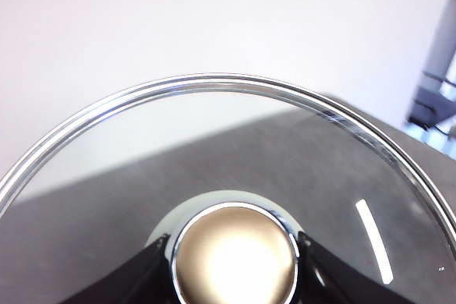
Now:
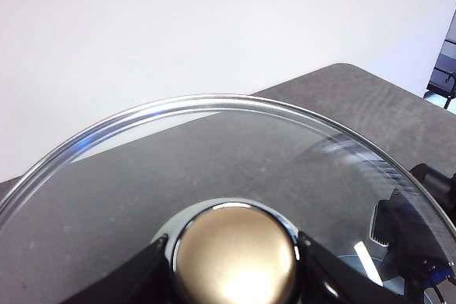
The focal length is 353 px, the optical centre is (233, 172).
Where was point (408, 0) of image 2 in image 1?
[388, 36]
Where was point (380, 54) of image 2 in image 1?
[361, 87]
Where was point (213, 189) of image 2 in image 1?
hidden
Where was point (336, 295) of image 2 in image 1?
on the gripper
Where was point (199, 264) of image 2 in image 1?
moved
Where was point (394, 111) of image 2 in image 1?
hidden
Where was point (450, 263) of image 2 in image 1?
out of view
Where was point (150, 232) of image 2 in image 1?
hidden
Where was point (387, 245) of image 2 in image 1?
out of view
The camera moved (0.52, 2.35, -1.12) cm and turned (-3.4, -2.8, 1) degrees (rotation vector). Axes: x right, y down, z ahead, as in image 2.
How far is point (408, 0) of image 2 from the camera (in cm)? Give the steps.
Match in image 1: (388, 36)
Lens distortion: small
With the camera's turn undone = (388, 36) rotated by (3.4, 2.8, -1) degrees = (411, 5)
Shift in y = 5 - 0 = 5 px, too small to triangulate
Depth by eye ~ 123.1 cm
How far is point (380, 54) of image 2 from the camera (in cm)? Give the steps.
Match in image 1: (361, 87)
Lens distortion: small
With the camera's turn undone = (361, 87) rotated by (3.4, 2.8, -1) degrees = (381, 60)
Shift in y = 60 - 54 = 6 px, too small to triangulate
Depth by eye ~ 132.7 cm
